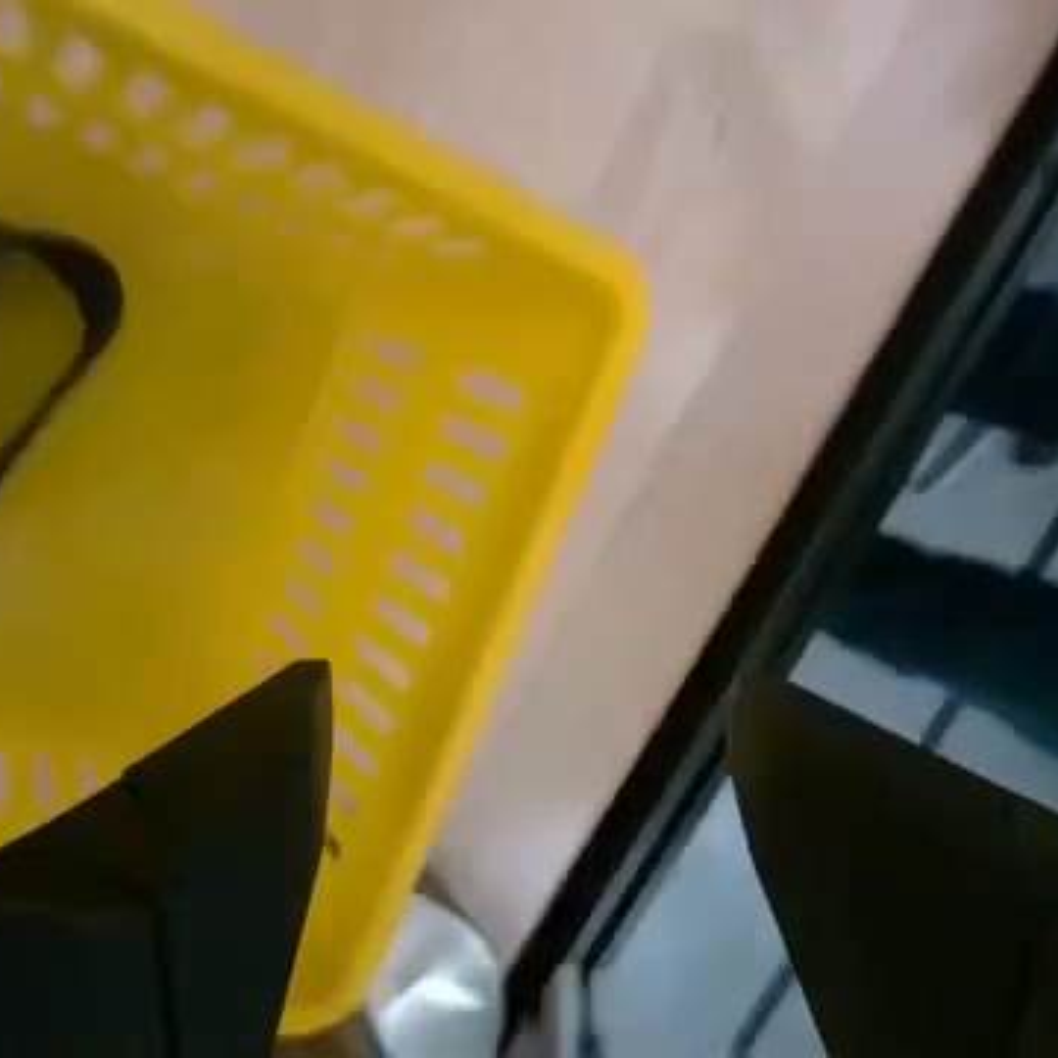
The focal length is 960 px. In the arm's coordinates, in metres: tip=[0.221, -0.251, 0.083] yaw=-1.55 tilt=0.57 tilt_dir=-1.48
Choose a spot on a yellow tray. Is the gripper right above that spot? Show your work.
Yellow tray: pixel (292, 489)
Where the gripper would land: (241, 523)
Gap right in the image ≈ 0.010 m
Gap up in the image ≈ 0.006 m
Image right, in the arm's axes = (cos(yaw), sin(yaw)) = (cos(-1.55), sin(-1.55)) = (0.021, -1.000)
Image up, in the arm's axes = (-sin(yaw), cos(yaw)) = (1.000, 0.021)
Move = gap right × image right + gap up × image up = 0.010 × (0.021, -1.000) + 0.006 × (1.000, 0.021) = (0.006, -0.010) m
Target = tip + move = (0.221, -0.251) + (0.006, -0.010) = (0.227, -0.261) m
Distance to move = √(0.006² + (-0.010)²) = 0.012 m
Lined up (within 0.02 m)? 0.012 < 0.02, so yes
